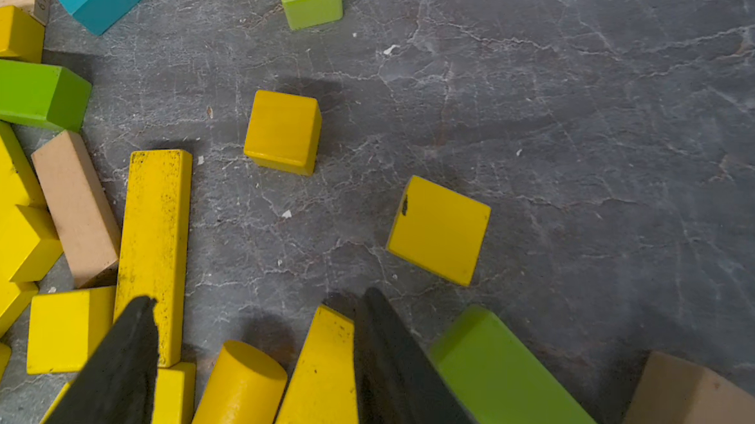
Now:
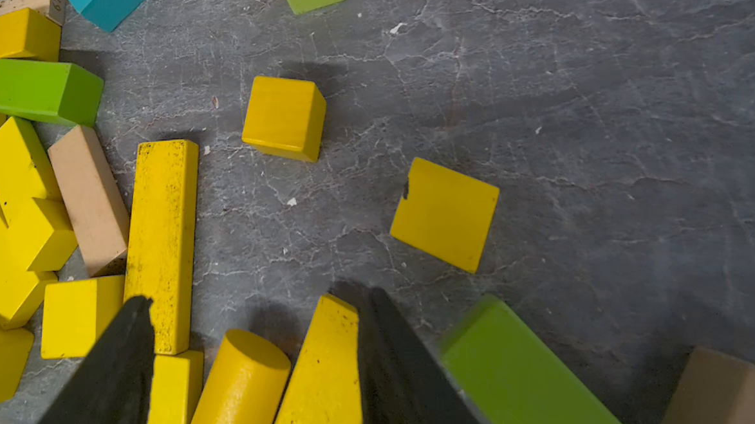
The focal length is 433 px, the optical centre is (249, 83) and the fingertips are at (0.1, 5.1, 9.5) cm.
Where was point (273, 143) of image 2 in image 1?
[275, 157]
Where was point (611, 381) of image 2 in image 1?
[581, 384]
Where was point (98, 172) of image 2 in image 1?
[87, 179]
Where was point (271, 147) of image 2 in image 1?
[271, 161]
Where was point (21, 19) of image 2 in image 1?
[5, 17]
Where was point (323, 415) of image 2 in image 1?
out of view
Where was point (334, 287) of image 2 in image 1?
[328, 298]
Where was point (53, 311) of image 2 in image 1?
[40, 324]
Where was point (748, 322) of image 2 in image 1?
[695, 329]
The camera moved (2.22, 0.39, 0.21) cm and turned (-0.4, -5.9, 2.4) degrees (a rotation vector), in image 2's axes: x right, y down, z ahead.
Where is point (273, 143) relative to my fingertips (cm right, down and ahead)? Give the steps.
In image 1: (275, 157)
Lens distortion: small
Without the rotation = (275, 157) rotated by (0.4, 5.9, -2.4) degrees = (323, 153)
Shift in x = 323 - 273 = 50 px
Pixels from centre = 323 - 249 = 74 px
Depth = (focal length * move right - pixels from centre * move ahead) / shift = (433 * 2.22 - 74 * 0.21) / 50 = (961.26 - 15.54) / 50 = 945.72 / 50 = 18.9 cm
Right of the camera ≈ 1.1 cm
Down from the camera ≈ 2.4 cm
From the fingertips = (right, down, depth) - fingertips = (1.1, 2.4, 18.9) - (0.1, 5.1, 9.5) = (1.0, -2.7, 9.4) cm
If I closed now, would that point be between the fingertips? no
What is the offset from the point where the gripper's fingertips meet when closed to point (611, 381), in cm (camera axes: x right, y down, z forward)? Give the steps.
In image 1: (581, 384)
Lens distortion: small
Without the rotation = (581, 384) rotated by (0.4, 5.9, -2.4) degrees = (670, 391)
Shift in x = 670 - 611 = 59 px
Pixels from centre = 670 - 249 = 421 px
Depth = (focal length * move right - pixels from centre * move ahead) / shift = (433 * 2.22 - 421 * 0.21) / 59 = (961.26 - 88.41) / 59 = 872.85 / 59 = 14.8 cm
Right of the camera ≈ 12.4 cm
Down from the camera ≈ 9.6 cm
From the fingertips = (right, down, depth) - fingertips = (12.4, 9.6, 14.8) - (0.1, 5.1, 9.5) = (12.3, 4.5, 5.3) cm
If I closed now, would that point be between the fingertips? no
